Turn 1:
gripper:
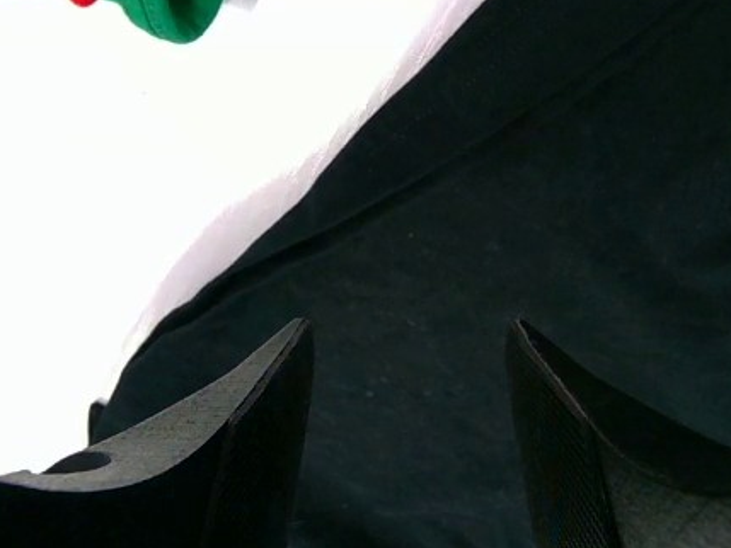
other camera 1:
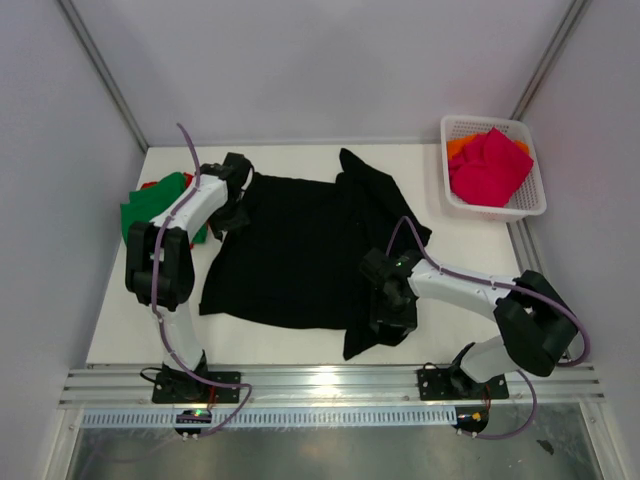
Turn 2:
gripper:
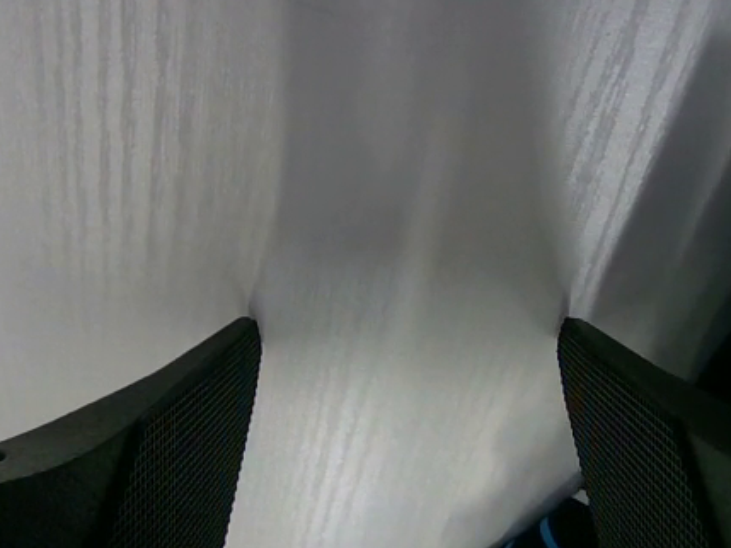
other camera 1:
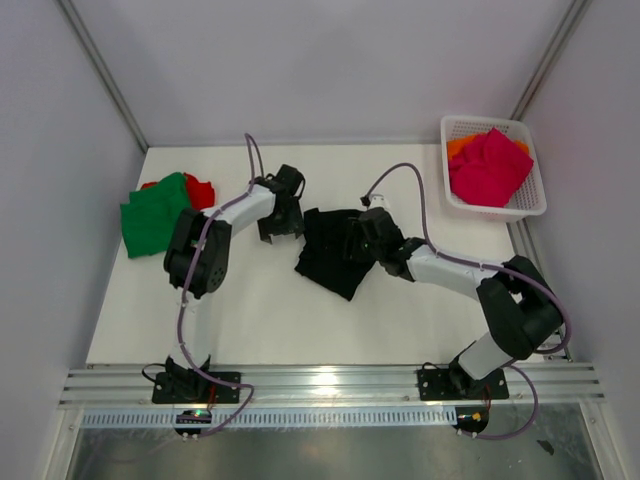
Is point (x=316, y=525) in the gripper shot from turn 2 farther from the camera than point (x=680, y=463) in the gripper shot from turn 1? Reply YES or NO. YES.
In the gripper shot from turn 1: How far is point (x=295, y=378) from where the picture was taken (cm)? 12.7
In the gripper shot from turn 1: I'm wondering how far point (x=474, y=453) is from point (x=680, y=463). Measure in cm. 18.8
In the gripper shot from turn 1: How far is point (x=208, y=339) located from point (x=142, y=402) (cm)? 4.5
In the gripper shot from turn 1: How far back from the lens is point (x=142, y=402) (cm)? 27.3
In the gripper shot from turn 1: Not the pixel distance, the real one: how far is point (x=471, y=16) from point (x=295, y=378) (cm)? 10.6
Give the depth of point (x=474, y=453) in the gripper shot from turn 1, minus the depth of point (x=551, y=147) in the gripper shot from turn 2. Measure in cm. 12.9
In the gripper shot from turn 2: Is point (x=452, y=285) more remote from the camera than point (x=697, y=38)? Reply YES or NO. YES.
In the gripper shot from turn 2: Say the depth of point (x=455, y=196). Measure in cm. 13.1
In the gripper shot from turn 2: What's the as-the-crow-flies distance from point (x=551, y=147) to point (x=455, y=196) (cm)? 2.1
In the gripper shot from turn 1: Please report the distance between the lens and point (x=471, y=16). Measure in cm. 17.2
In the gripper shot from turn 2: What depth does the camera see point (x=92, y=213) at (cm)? 13.9
